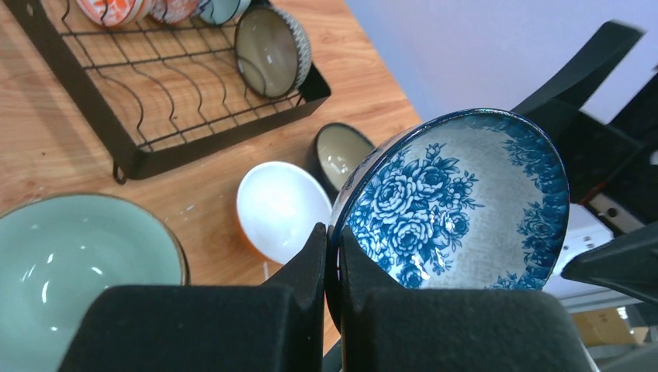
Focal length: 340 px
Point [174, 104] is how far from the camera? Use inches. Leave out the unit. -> 15.0
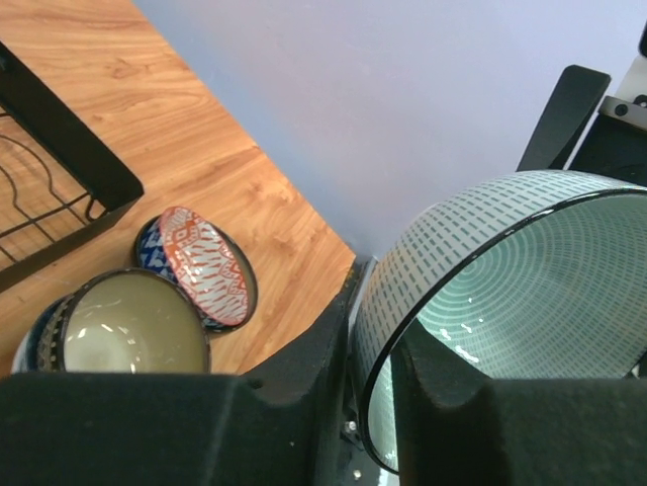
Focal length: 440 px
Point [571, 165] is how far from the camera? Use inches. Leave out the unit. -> 8.6
